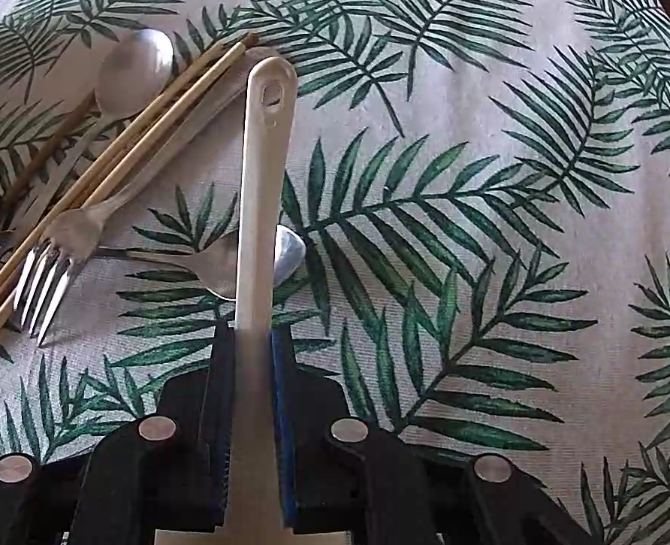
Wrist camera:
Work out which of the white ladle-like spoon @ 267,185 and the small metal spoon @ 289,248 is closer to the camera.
It looks like the white ladle-like spoon is nearer.

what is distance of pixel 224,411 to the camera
Approximately 3.5 inches.

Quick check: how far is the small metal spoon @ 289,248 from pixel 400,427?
About 3.0 inches, straight-line.

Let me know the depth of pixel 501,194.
7.1 inches or so.

